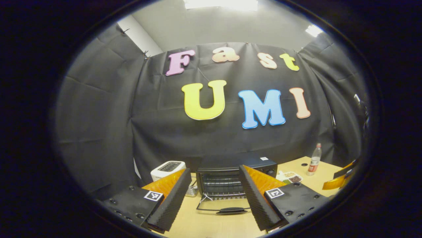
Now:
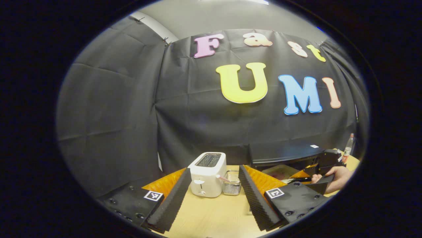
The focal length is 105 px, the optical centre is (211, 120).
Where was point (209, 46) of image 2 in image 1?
[180, 63]
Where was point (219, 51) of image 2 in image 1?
[188, 68]
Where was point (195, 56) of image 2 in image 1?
[166, 74]
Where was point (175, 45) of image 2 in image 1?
[152, 60]
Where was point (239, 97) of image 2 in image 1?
[199, 114]
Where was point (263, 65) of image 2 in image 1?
[224, 82]
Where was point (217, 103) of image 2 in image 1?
[181, 119]
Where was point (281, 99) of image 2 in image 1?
[240, 115]
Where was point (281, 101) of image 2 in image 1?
[240, 116]
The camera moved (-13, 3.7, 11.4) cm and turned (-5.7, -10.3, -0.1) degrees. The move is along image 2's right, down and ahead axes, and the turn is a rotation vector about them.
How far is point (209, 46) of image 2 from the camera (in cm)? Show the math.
In image 1: (180, 63)
Lens distortion: too large to triangulate
Depth ≈ 73.5 cm
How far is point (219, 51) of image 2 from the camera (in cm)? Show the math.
In image 1: (188, 68)
Lens distortion: too large to triangulate
Depth ≈ 69.8 cm
